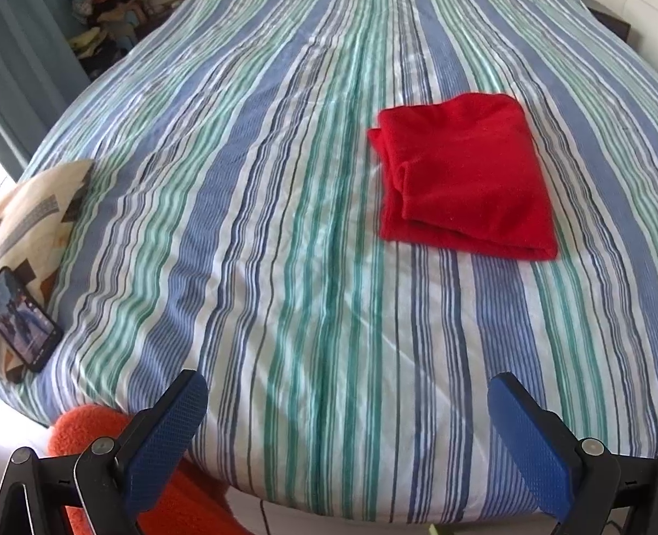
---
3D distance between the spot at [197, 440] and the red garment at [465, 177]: 34.2 cm
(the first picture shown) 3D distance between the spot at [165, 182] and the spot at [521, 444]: 47.3 cm
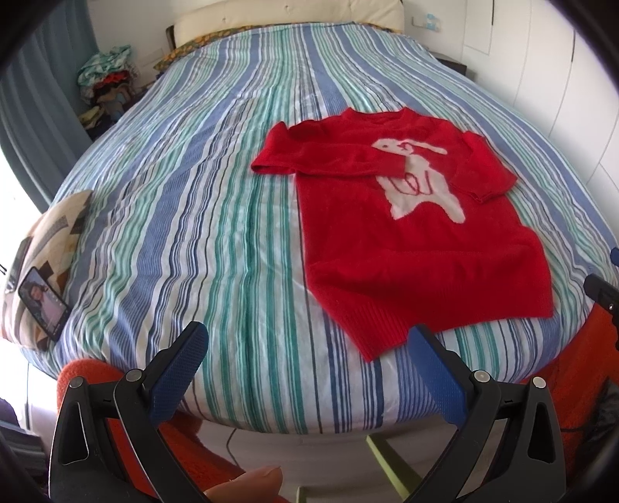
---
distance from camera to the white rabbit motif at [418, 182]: 30.5 cm
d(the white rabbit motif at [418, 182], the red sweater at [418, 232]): 9.5 cm
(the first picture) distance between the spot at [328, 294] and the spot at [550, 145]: 35.7 cm
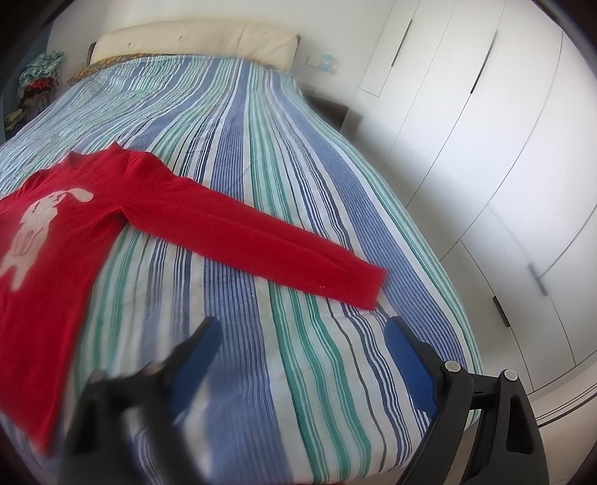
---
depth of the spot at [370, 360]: 17.7 cm
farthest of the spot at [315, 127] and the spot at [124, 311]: The spot at [315, 127]
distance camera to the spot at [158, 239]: 20.4 cm
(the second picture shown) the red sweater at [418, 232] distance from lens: 25.9 cm
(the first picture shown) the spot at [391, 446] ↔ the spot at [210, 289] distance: 21.9 cm
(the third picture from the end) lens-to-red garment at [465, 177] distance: 30.6 cm
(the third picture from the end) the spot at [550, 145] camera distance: 36.4 cm
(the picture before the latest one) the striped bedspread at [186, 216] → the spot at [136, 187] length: 20.3 cm
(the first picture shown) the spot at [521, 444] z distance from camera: 7.4 cm
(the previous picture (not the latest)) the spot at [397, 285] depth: 22.2 cm
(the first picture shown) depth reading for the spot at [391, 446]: 22.0 cm
